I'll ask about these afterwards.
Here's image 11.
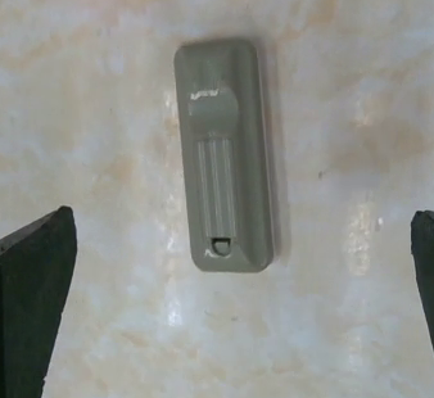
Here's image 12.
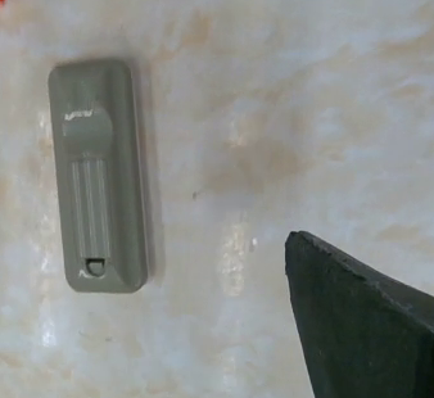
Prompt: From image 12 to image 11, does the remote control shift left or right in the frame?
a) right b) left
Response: a

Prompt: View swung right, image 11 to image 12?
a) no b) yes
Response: b

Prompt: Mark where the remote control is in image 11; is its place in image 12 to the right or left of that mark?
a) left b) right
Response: a

